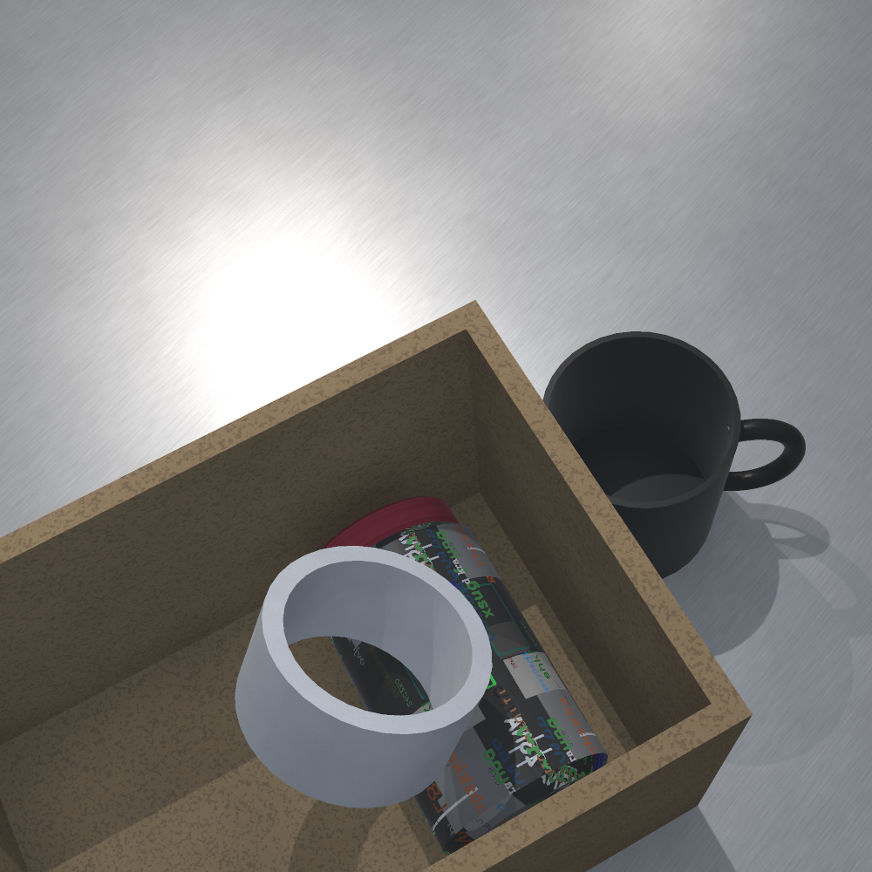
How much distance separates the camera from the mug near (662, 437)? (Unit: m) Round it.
0.70
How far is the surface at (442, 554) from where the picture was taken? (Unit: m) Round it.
0.60
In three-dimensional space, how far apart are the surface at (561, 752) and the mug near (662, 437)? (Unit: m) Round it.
0.21
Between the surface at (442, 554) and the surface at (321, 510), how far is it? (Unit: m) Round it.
0.06
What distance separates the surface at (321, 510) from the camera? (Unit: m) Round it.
0.62
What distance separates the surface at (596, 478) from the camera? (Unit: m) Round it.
0.69
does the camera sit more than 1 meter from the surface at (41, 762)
no
